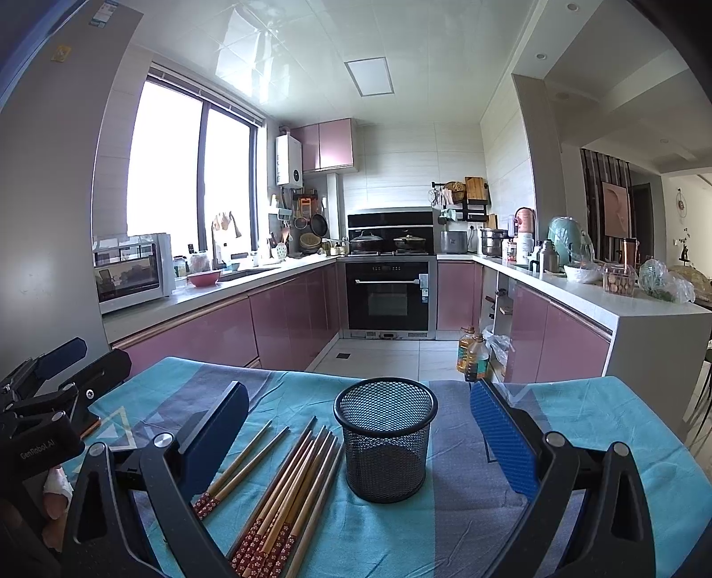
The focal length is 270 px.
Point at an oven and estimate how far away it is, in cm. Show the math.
Position in the image: (391, 299)
Opposite edges: (345, 297), (436, 297)
Apparent size = 436 - 345 = 91 px
True size ≈ 84.0 cm
Distance = focal length * true size / apparent size = 270 * 84.0 / 91 = 249.2 cm
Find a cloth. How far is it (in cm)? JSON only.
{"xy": [448, 530], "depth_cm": 16.3}
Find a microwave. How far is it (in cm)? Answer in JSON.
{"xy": [134, 271], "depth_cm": 72.4}
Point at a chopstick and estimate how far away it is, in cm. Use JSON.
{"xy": [226, 474], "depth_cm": 22.8}
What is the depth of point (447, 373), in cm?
188.8
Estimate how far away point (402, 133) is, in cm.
253.5
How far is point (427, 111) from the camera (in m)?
2.183
